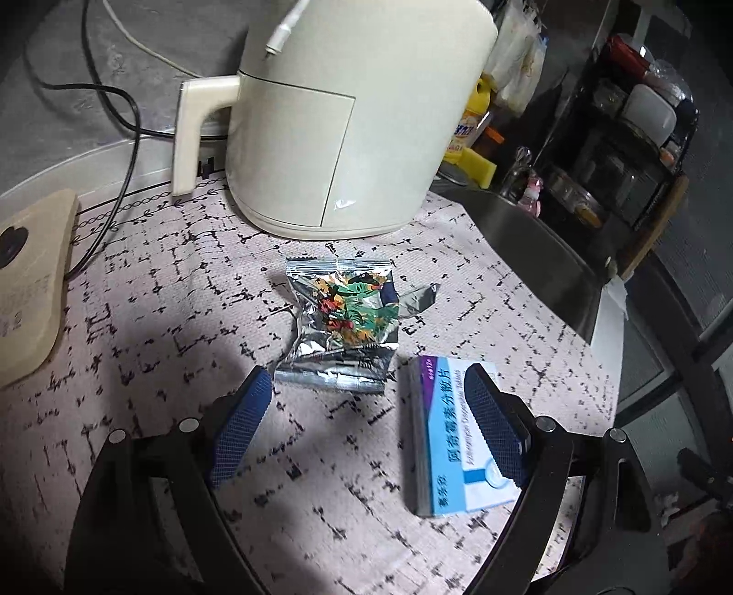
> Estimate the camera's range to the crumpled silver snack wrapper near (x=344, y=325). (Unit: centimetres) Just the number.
16.9
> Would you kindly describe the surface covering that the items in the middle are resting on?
A white covering with dark, branch-like markings
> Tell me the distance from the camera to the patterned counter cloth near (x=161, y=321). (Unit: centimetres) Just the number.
15.5
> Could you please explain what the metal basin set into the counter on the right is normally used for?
It is a sink, normally used for washing dishes, food or hands.
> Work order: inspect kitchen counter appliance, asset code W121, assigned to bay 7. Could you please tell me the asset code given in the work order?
W121
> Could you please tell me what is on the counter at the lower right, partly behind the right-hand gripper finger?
A box of medicine tablets
